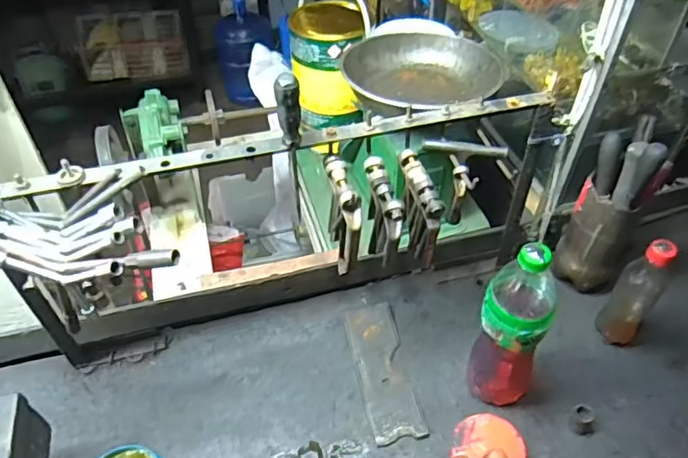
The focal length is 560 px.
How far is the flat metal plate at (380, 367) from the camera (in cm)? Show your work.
Edge pixels: (360, 308), (400, 439)
True size ≈ 18.9 cm
Size in pixels = √((400 - 360)² + (439 - 308)²) = 137 px
Distance from the camera = focal length · true size / size in pixels = 560 · 18.9 / 137 = 77.3 cm
